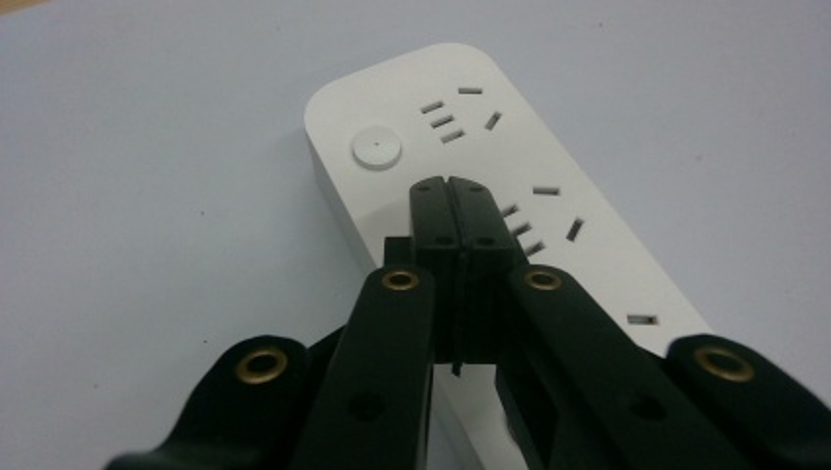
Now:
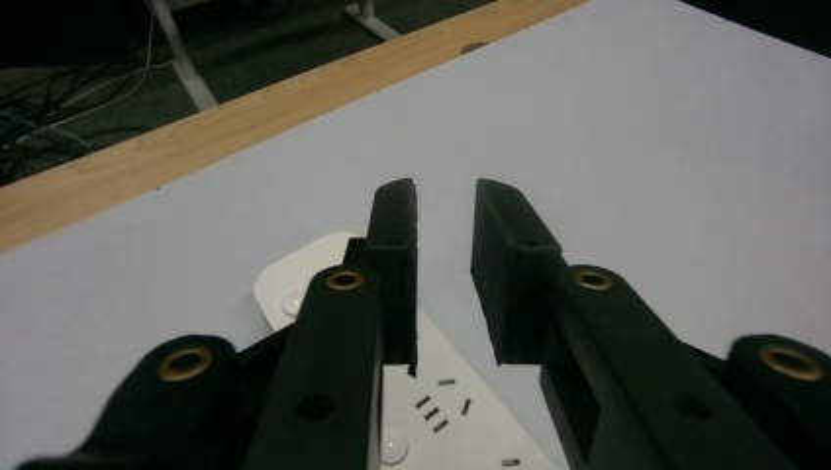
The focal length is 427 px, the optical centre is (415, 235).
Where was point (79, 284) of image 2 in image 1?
[44, 90]
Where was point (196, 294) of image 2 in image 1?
[214, 126]
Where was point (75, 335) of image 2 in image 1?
[33, 162]
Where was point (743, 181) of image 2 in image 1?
out of view
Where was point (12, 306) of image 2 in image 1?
out of view
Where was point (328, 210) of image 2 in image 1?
[417, 30]
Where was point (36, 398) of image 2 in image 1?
out of view
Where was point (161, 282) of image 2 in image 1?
[163, 103]
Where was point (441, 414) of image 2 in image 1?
hidden
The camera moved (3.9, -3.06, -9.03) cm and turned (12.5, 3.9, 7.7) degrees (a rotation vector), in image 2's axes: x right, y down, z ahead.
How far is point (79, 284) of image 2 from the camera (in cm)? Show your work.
In image 1: (44, 90)
Lens distortion: small
Corrected for the turn = (44, 90) rotated by (-12.5, -3.9, -7.7) degrees = (-5, 235)
Shift in x = -5 - 79 = -84 px
Pixels from centre = -5 - 415 = -420 px
Depth = (focal length * move right - pixels from centre * move ahead) / shift = (427 * 3.9 - (-420) * (-9.03)) / (-84) = (1665.3 - 3792.6) / (-84) = -2127.3 / (-84) = 25.3 cm
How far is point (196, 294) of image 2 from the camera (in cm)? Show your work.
In image 1: (214, 126)
Lens distortion: small
Corrected for the turn = (214, 126) rotated by (-12.5, -3.9, -7.7) degrees = (176, 249)
Shift in y = 249 - 294 = -45 px
Pixels from centre = 249 - 235 = 14 px
Depth = (focal length * move down - pixels from centre * move ahead) / shift = (427 * (-3.06) - 14 * (-9.03)) / (-45) = (-1306.62 - (-126.42)) / (-45) = -1180.2 / (-45) = 26.2 cm
